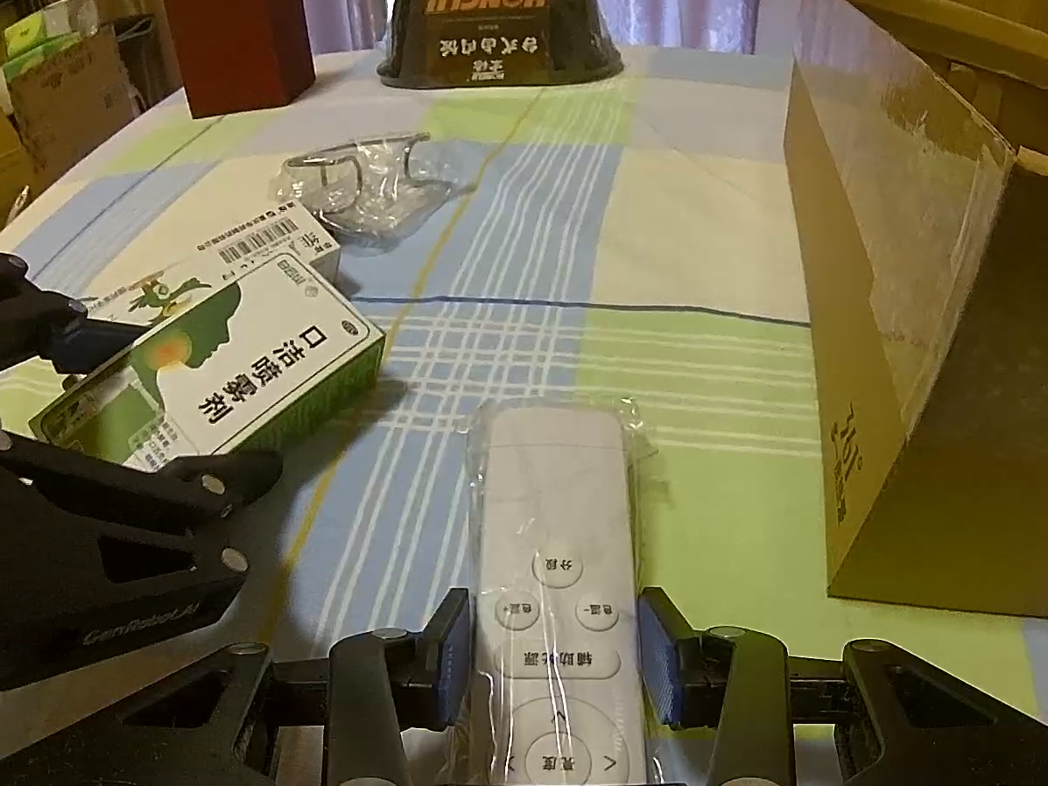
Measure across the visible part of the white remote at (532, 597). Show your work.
Physical size ≈ 3.3 cm
Edges: (477, 600), (634, 592)
Apparent size = √((634 − 477)² + (600 − 592)²) = 157 px
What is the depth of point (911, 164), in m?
0.125
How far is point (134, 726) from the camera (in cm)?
6.3
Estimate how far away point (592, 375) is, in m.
0.233
